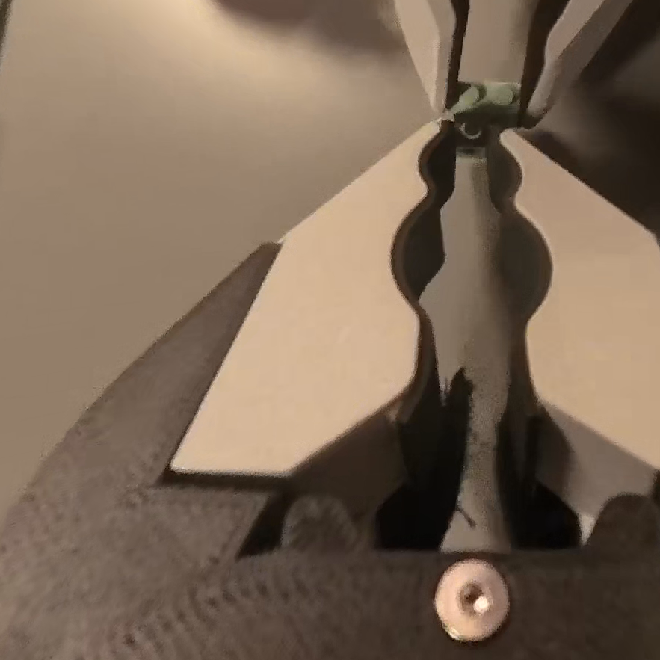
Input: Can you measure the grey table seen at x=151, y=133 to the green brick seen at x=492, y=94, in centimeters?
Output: 10.7 centimeters
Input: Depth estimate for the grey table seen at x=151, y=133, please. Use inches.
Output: 7.4 inches
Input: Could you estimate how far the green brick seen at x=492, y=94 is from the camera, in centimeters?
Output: 12.7 centimeters
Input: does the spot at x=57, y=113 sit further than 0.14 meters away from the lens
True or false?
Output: True
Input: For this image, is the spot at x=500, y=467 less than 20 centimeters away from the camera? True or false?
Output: True
